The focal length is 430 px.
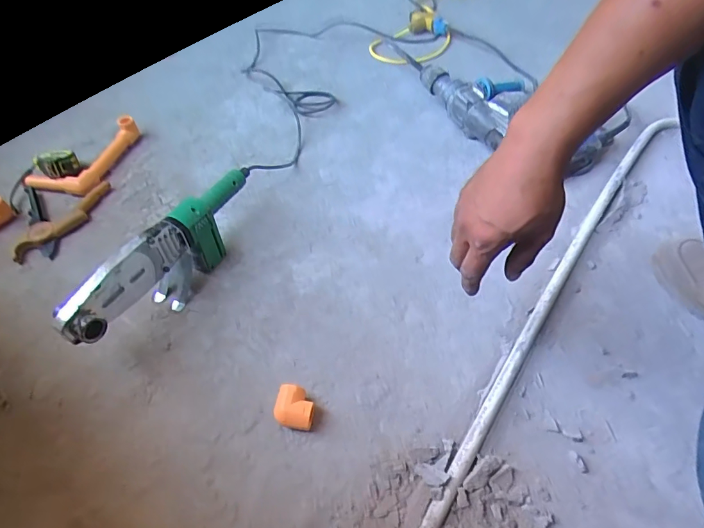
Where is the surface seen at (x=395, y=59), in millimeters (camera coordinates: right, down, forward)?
(121, -566, 1181)

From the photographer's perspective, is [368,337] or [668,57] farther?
[368,337]

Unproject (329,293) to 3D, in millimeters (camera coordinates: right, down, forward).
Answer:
(-36, 48, 690)

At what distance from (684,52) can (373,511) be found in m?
0.531

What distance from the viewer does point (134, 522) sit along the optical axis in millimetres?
504

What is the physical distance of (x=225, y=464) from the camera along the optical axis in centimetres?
53.3

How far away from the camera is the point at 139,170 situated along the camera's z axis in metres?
0.901

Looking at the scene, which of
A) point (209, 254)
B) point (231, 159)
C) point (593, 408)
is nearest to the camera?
point (593, 408)

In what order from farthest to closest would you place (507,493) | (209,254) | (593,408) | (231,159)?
(231,159) > (209,254) > (593,408) > (507,493)

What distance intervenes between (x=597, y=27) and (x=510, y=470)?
1.553 ft

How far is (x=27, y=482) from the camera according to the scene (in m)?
0.535

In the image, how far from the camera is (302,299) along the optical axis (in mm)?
686

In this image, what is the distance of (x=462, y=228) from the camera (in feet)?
1.338

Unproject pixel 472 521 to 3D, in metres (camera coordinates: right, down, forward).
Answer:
(0.136, 0.292, 0.484)

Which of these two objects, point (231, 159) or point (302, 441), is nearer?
point (302, 441)

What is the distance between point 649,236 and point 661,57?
0.523 m

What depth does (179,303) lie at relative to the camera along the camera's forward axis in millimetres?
679

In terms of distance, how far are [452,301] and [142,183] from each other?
65.8 centimetres

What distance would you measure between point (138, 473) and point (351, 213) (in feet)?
1.703

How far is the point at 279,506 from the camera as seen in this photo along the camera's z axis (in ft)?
1.657

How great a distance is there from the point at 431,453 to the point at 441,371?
121 mm

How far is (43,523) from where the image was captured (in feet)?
1.661

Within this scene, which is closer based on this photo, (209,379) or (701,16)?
(701,16)
